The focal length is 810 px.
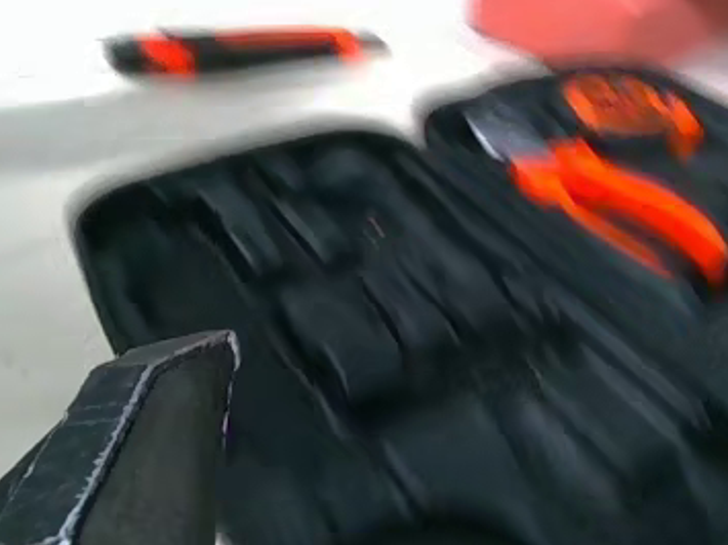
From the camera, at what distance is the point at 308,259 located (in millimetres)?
281

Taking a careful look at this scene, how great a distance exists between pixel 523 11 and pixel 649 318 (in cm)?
25.8

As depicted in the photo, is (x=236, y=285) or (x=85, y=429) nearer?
(x=85, y=429)

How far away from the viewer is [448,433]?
0.208 m

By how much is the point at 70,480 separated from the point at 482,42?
1.457ft

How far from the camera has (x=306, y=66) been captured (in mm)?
447

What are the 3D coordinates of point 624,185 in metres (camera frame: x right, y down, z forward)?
(0.095, -0.032, 0.293)

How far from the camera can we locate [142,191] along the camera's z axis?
1.014 feet

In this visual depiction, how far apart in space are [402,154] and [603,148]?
0.260 feet

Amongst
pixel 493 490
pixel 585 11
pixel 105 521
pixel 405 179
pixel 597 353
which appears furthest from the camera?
pixel 585 11

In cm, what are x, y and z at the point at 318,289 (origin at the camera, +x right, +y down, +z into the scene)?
(-1.3, 0.6, 26.5)

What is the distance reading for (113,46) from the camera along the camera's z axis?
43.7cm

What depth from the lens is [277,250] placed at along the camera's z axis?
286 mm

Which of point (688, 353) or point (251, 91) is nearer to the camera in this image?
point (688, 353)

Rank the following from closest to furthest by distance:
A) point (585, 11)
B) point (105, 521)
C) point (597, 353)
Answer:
point (105, 521) < point (597, 353) < point (585, 11)

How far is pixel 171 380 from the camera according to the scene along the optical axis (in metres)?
0.080

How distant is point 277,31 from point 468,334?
0.275 meters

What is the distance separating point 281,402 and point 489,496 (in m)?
0.070

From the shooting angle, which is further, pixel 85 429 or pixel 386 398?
pixel 386 398

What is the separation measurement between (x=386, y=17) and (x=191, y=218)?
0.253 metres

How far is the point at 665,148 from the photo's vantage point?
0.323 meters

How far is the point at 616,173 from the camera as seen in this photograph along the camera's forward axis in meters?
0.302

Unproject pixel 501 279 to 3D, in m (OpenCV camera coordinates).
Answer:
(0.045, 0.002, 0.262)
